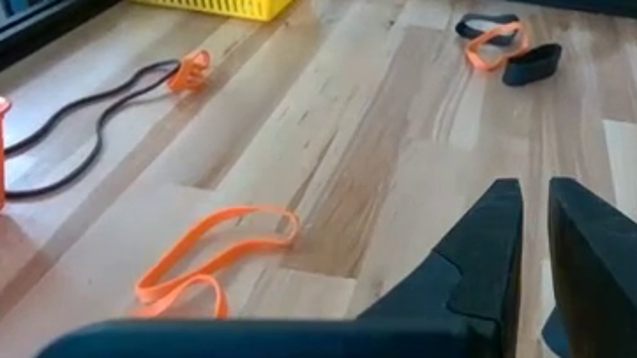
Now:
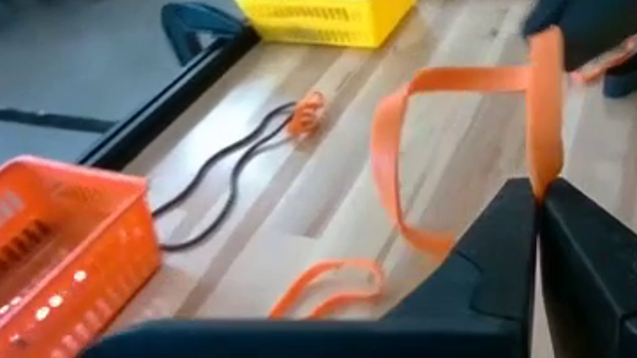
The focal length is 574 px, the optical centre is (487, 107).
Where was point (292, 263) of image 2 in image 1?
[182, 213]
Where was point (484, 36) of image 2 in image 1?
[381, 24]
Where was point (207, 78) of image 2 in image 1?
[59, 25]
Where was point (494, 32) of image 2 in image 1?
[392, 22]
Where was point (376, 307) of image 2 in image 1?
[291, 254]
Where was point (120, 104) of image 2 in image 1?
out of view
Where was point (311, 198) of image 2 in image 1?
[201, 152]
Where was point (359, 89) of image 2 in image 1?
[249, 56]
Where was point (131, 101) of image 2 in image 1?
out of view
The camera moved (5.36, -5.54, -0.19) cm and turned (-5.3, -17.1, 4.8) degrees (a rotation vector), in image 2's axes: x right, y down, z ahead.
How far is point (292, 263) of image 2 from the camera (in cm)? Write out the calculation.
Match in image 1: (182, 213)
Lens distortion: small
Without the rotation = (182, 213) rotated by (5.3, 17.1, -4.8) degrees = (385, 166)
Parallax in y = 166 - 263 = -97 px
Pixels from centre = 166 - 107 = 59 px
Depth = (focal length × move down - pixels from centre × move ahead) / parallax = (574 × (-5.54) - 59 × (-0.19)) / (-97) = (-3179.96 - (-11.21)) / (-97) = -3168.75 / (-97) = 32.7 cm
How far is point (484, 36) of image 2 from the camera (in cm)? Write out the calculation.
Match in image 1: (381, 24)
Lens distortion: small
Without the rotation = (381, 24) rotated by (5.3, 17.1, -4.8) degrees = (544, -28)
Parallax in y = -28 - 36 = -64 px
Pixels from centre = -28 - 107 = -135 px
Depth = (focal length × move down - pixels from centre × move ahead) / parallax = (574 × (-5.54) - (-135) × (-0.19)) / (-64) = (-3179.96 - 25.65) / (-64) = -3205.61 / (-64) = 50.1 cm
